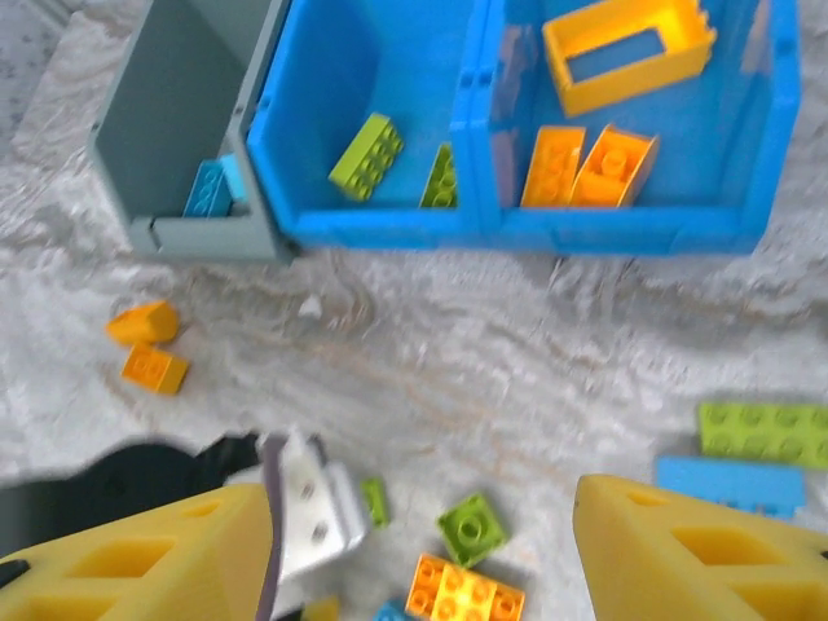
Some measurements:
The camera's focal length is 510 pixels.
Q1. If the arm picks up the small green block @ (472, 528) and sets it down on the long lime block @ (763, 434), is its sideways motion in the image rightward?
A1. yes

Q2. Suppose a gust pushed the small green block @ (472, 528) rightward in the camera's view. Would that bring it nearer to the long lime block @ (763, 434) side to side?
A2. yes

